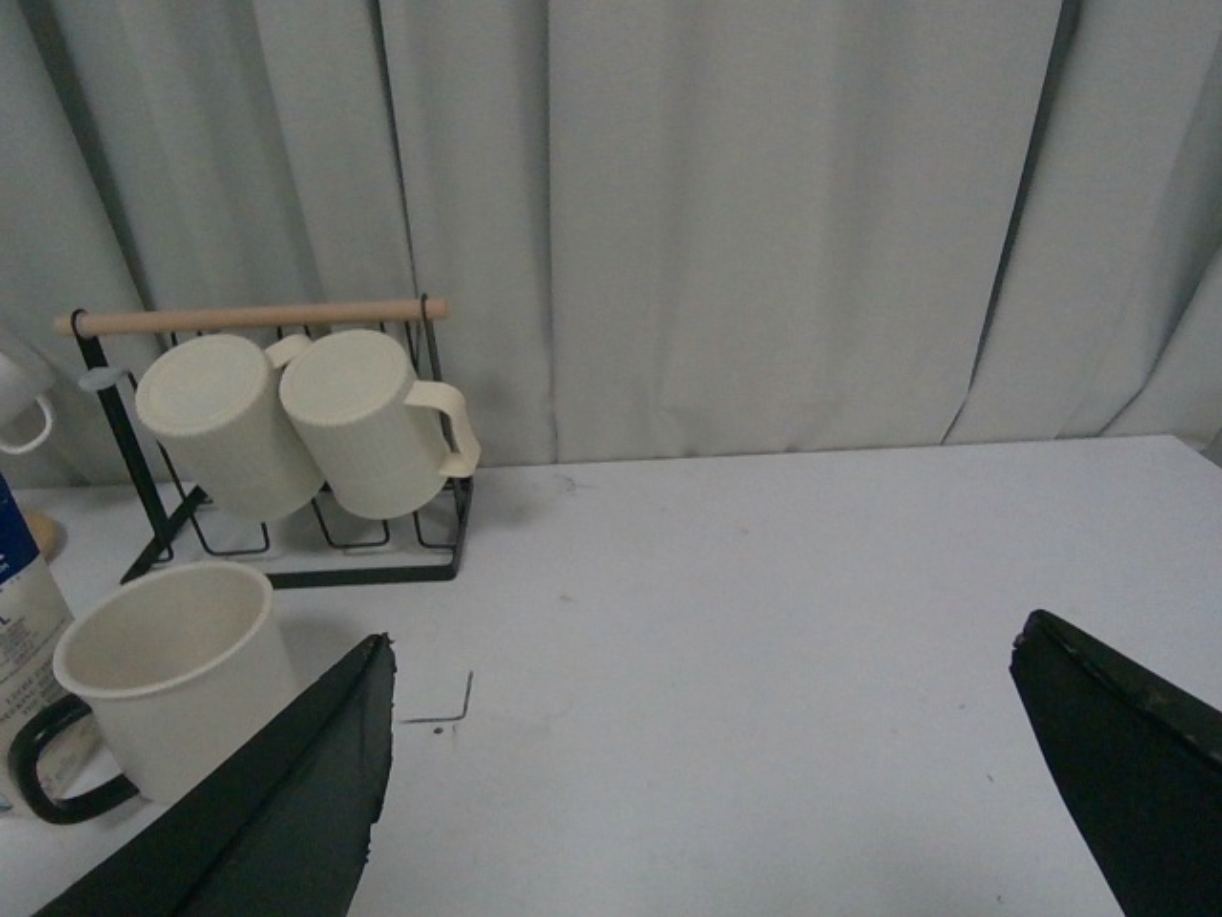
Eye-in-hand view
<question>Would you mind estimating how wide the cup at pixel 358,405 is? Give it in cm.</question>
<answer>Approx. 8.5 cm</answer>
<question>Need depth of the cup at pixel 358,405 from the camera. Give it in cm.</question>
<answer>Approx. 42.2 cm</answer>
